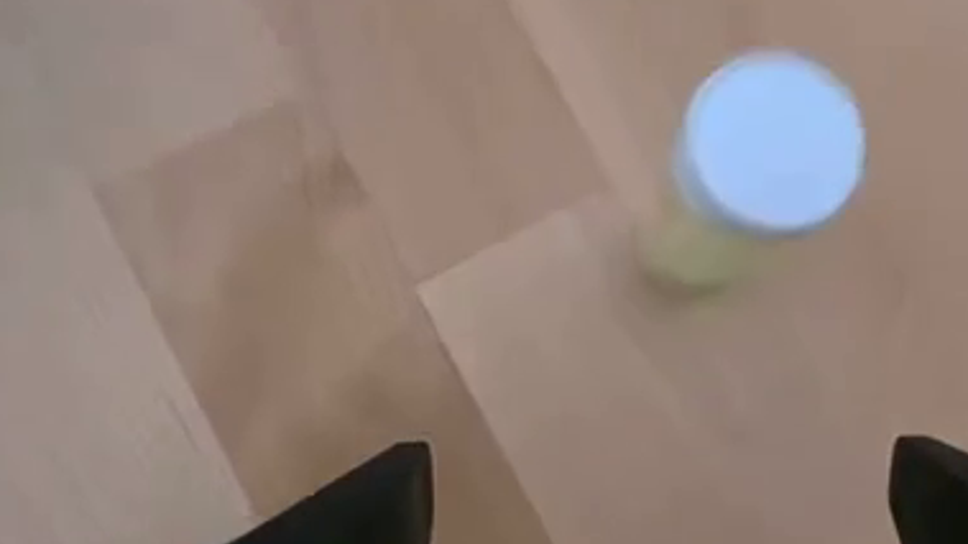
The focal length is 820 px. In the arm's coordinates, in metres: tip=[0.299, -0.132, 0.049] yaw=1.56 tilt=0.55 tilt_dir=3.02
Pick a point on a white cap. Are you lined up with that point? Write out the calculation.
White cap: at (772, 139)
Spot straight below the gripper: (623, 487)
Offset right in the picture ≈ 0.015 m
Offset up in the picture ≈ 0.050 m
Picture right, in the arm's axes = (cos(yaw), sin(yaw)) = (cos(1.56), sin(1.56)) = (0.011, 1.000)
Picture up, in the arm's axes = (-sin(yaw), cos(yaw)) = (-1.000, 0.011)
Move = offset right × picture right + offset up × picture up = 0.015 × (0.011, 1.000) + 0.050 × (-1.000, 0.011) = (-0.050, 0.016) m
Goal = tip + move = (0.299, -0.132) + (-0.050, 0.016) = (0.249, -0.116) m
Length of the move = √((-0.050)² + 0.016²) = 0.052 m
Lined up (within 0.02 m)? 0.052 ≥ 0.02, so no
